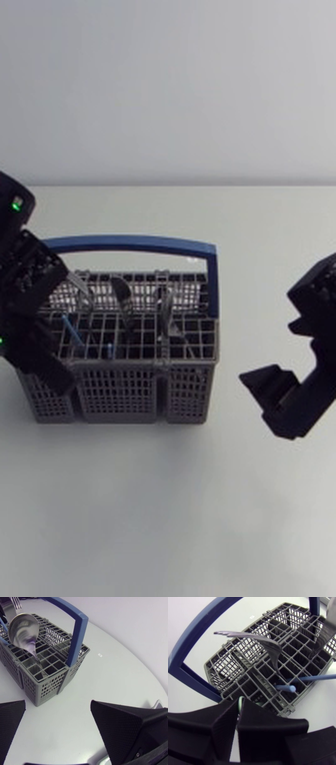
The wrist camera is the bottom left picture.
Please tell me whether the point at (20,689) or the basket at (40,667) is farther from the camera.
the point at (20,689)
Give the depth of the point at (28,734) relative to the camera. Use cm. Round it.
19 cm
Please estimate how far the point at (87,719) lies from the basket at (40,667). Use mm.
186 mm
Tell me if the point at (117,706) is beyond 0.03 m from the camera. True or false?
true
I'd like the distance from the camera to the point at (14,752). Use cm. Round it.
15 cm
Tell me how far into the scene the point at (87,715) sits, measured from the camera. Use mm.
277 mm
